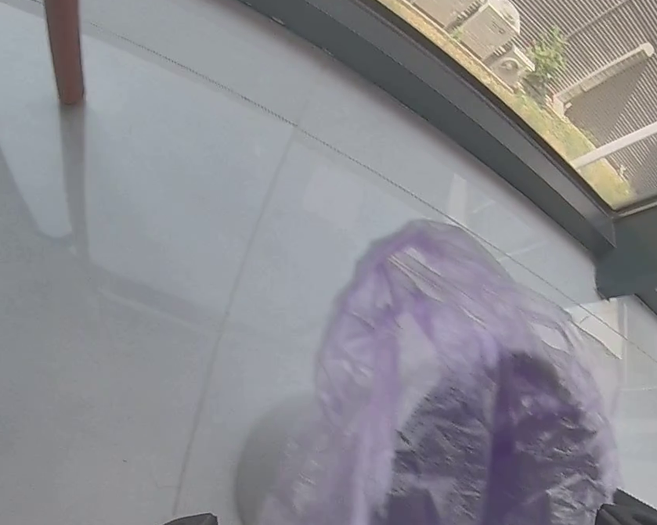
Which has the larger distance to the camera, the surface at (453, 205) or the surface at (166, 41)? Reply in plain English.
Ranking the surface at (453, 205) and the surface at (166, 41) by depth, the farther comes out as the surface at (453, 205).
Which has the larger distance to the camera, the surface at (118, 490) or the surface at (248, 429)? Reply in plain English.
Ranking the surface at (118, 490) and the surface at (248, 429) by depth, the farther comes out as the surface at (248, 429).
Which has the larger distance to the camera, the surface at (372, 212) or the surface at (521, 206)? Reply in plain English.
Ranking the surface at (372, 212) and the surface at (521, 206) by depth, the farther comes out as the surface at (521, 206).
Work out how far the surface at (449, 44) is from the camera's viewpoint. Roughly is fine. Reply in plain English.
The estimated depth of the surface at (449, 44) from the camera is 556 millimetres.
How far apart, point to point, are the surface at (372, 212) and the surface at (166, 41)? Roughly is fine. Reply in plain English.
Measured in 3D, the distance from the surface at (372, 212) to the surface at (166, 41) is 305 millimetres.
